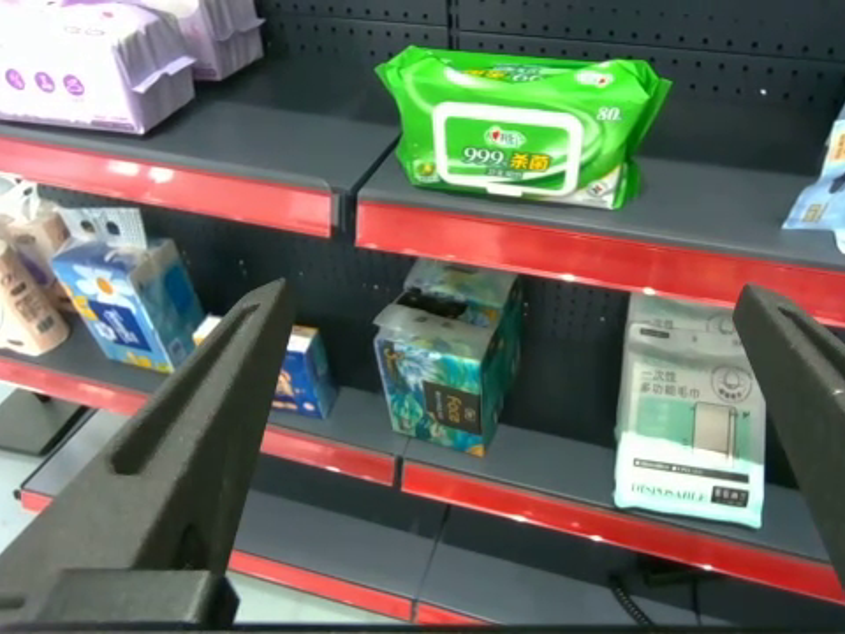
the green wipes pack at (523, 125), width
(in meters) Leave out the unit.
0.107
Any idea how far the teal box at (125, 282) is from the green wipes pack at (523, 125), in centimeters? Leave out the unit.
56.1
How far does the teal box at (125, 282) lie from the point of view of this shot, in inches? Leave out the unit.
28.2
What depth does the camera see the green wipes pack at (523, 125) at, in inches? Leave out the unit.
16.9
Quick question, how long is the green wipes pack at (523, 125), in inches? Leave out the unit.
7.3
